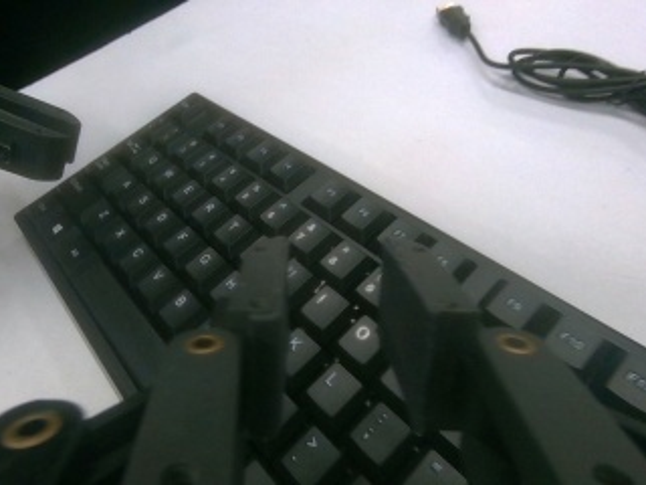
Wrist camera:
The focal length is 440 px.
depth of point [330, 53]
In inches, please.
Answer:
The distance from the camera to point [330, 53] is 12.2 inches.
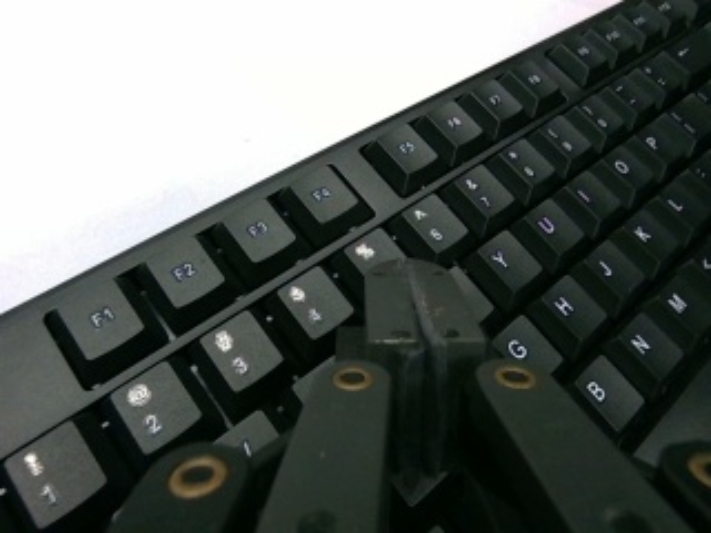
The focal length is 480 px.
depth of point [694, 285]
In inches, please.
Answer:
The distance from the camera to point [694, 285] is 5.1 inches.
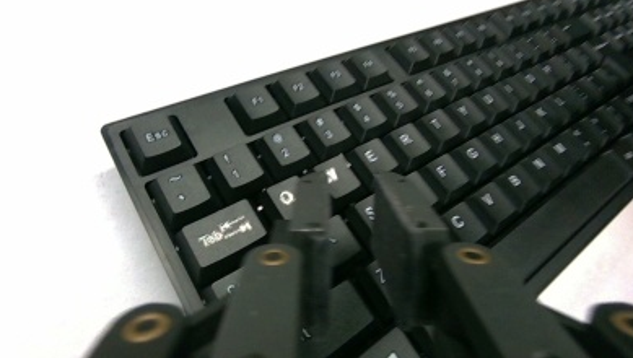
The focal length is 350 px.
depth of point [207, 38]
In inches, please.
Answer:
The distance from the camera to point [207, 38] is 7.0 inches.
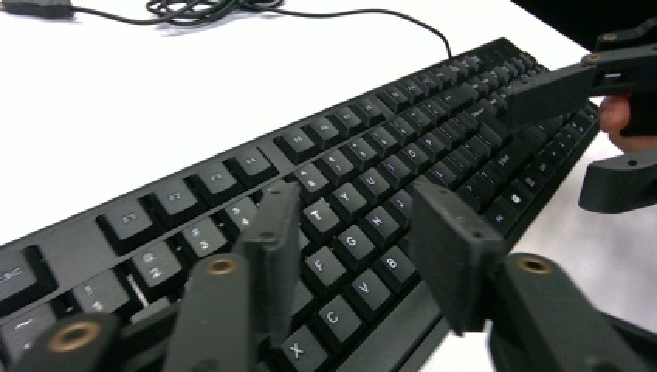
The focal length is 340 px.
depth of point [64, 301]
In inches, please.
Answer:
The distance from the camera to point [64, 301] is 4.4 inches.
